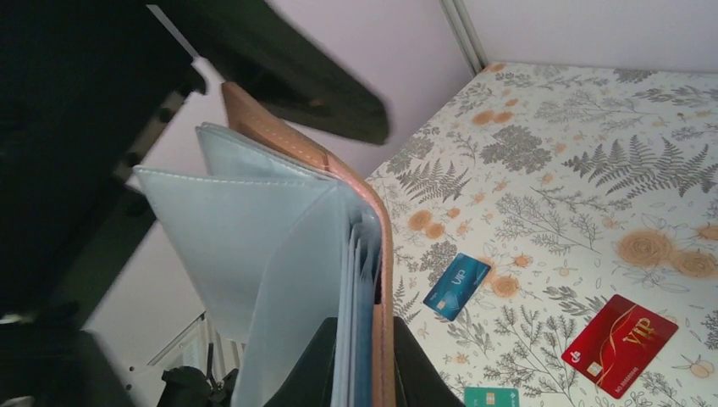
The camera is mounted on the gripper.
what is distance of the point at <4, 189> to the camera
A) 0.13 metres
B) 0.09 metres
B

Depth check: is the point at <538, 53> in front of the point at <699, 279> from the camera's point of view?
A) No
B) Yes
A

I need to know which is nearer the camera, the point at <171, 295> or the point at <173, 142>.
A) the point at <173, 142>
B) the point at <171, 295>
A

From the viewpoint of this shot, is the point at <654, 257> under 0.16 metres away?
A) Yes
B) No
B

Depth reading at the point at <537, 147>?
A) 0.54 metres
B) 1.14 metres
C) 2.38 metres
A

I'm wondering how far the point at <538, 53> is from the point at <699, 279>.
A) 0.24 metres
B) 0.48 metres
B

Distance of the point at <537, 147> relative to the point at <173, 142>?
A) 0.59 metres
B) 1.17 metres
A

Between the point at <654, 257> and the point at <171, 295>, what's the distance?
A) 0.77 metres
B) 1.13 metres
A

